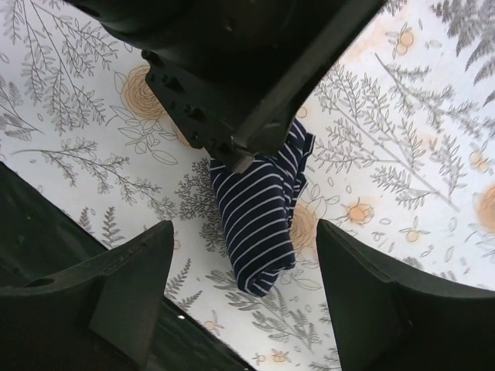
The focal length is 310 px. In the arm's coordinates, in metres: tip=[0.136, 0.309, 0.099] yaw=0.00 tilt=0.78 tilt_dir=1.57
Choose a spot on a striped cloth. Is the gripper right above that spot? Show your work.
Striped cloth: pixel (257, 200)
Spot straight below the gripper: (245, 217)
Offset right in the picture ≈ 0.006 m
Offset up in the picture ≈ 0.009 m
Picture right, in the arm's axes = (cos(yaw), sin(yaw)) = (cos(0.00), sin(0.00)) = (1.000, 0.000)
Picture up, in the arm's axes = (-sin(yaw), cos(yaw)) = (0.000, 1.000)
Move = offset right * picture right + offset up * picture up = 0.006 * (1.000, 0.000) + 0.009 * (0.000, 1.000) = (0.006, 0.009) m
New position = tip + move = (0.136, 0.309) + (0.006, 0.009) = (0.142, 0.318) m
Distance to move = sqrt(0.006^2 + 0.009^2) = 0.011 m
Lined up (within 0.02 m)? 0.011 < 0.02, so yes
